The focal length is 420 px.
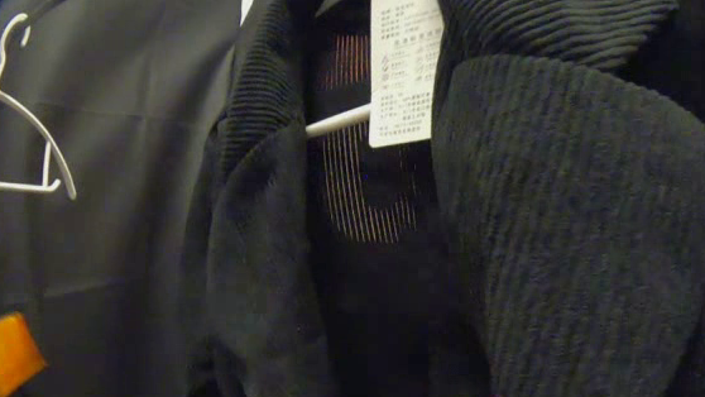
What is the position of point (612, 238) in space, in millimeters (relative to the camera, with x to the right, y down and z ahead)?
(53, 9, 70)

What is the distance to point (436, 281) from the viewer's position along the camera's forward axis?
0.591 ft

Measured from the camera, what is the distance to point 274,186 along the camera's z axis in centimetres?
19.6

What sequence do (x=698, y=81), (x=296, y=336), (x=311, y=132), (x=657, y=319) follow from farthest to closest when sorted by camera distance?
(x=311, y=132)
(x=296, y=336)
(x=698, y=81)
(x=657, y=319)

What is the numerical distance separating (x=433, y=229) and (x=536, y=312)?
110 millimetres

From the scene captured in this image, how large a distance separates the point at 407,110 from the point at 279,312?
117mm

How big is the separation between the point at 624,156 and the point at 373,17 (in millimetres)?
154

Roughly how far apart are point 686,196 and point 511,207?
0.134 ft

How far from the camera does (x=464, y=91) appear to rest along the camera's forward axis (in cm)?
10.5

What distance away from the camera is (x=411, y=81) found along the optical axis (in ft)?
0.565

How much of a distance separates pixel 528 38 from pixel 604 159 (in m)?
0.048

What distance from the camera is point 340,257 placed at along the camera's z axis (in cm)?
20.9

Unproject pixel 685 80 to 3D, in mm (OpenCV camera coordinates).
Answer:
(96, -44, 87)

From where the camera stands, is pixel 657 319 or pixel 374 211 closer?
pixel 657 319

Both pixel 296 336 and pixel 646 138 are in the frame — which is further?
pixel 296 336

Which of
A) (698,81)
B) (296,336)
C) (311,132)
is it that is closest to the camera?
(698,81)

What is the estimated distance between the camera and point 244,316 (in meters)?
0.189

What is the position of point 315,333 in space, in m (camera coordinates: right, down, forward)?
(-0.022, 0.069, 0.183)

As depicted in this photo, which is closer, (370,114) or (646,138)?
(646,138)

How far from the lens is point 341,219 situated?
0.690 feet

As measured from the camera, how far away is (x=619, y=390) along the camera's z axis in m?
0.062

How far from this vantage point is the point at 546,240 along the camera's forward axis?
77 mm

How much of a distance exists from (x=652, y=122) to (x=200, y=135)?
1154 millimetres
